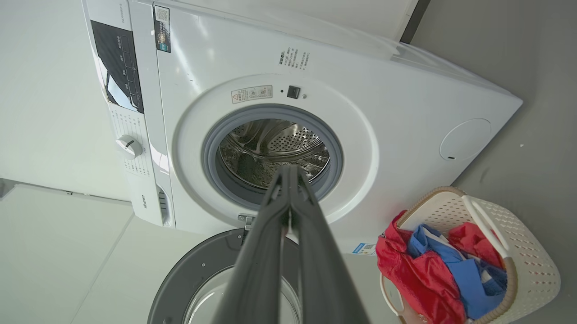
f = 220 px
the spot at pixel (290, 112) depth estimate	45.1 centimeters
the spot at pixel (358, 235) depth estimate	69.3 centimeters
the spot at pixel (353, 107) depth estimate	43.8 centimeters
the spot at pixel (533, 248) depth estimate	34.1 centimeters
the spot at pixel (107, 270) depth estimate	103.0 centimeters
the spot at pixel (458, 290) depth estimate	45.6 centimeters
